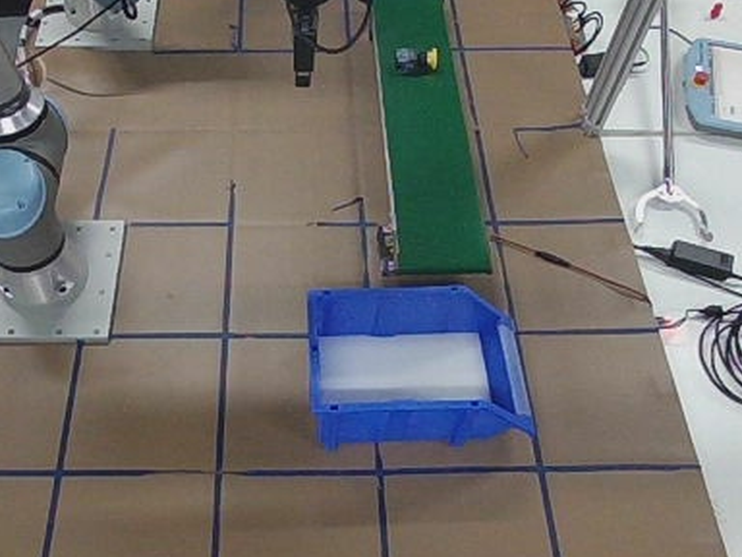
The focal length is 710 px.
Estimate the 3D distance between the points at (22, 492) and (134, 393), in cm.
22.0
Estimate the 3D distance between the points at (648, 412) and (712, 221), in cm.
53.0
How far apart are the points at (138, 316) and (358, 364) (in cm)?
38.5
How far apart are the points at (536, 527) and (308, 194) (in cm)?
71.4
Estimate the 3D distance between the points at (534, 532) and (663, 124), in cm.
97.8
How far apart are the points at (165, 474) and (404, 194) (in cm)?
62.4
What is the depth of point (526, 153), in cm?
138.4
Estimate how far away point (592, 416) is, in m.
1.099
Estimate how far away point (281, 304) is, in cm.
121.3
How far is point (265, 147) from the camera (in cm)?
139.6
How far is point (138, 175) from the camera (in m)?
1.357
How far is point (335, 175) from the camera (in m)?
1.355
